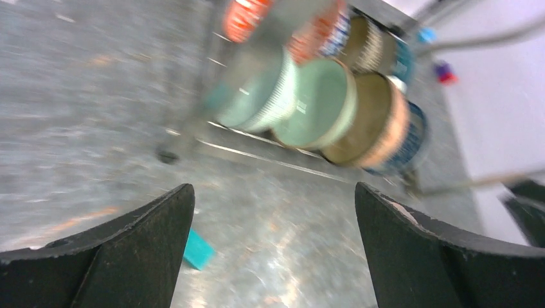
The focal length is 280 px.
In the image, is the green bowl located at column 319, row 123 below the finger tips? No.
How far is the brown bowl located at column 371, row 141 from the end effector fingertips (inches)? 7.9 in.
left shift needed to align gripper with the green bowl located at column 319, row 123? No.
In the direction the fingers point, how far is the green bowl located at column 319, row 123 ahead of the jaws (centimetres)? 15.7 cm.
